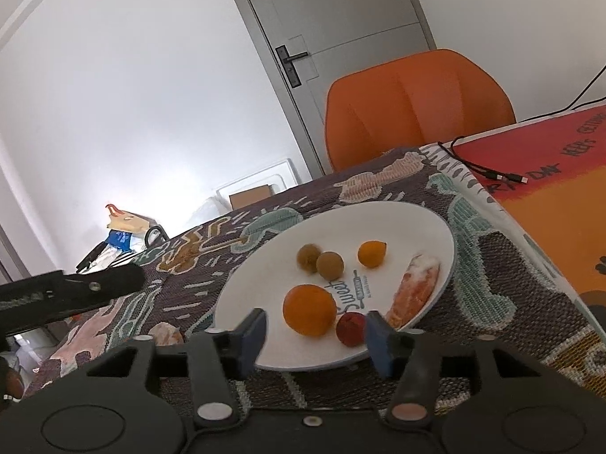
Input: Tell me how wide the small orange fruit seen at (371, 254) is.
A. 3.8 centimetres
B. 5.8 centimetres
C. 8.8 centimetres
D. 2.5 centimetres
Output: D. 2.5 centimetres
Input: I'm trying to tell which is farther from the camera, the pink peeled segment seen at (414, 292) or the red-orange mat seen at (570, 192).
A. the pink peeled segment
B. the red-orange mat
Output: B. the red-orange mat
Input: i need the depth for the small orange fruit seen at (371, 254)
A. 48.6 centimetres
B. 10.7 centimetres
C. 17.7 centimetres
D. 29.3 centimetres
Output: D. 29.3 centimetres
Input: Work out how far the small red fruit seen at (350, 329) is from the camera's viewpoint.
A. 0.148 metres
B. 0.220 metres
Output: B. 0.220 metres
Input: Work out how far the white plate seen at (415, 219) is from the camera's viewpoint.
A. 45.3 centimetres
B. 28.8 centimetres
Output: B. 28.8 centimetres
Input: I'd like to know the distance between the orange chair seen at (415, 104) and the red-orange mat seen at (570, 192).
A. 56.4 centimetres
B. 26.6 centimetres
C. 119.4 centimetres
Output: A. 56.4 centimetres
